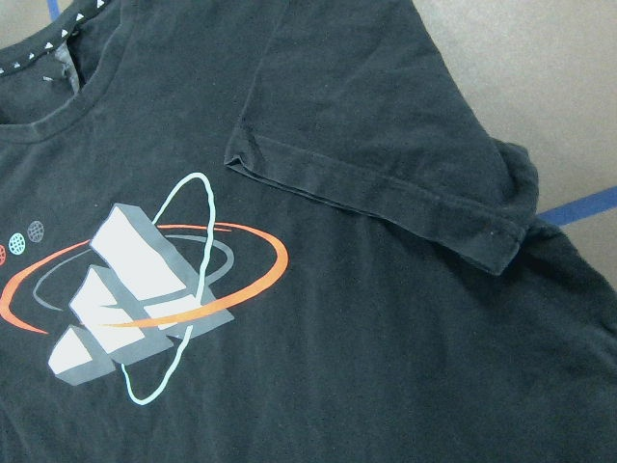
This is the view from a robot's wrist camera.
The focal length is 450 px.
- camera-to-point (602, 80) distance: 23 centimeters
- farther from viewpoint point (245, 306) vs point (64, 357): point (64, 357)
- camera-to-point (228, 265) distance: 29 centimeters
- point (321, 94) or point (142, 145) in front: point (321, 94)
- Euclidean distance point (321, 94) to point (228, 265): 12 centimeters
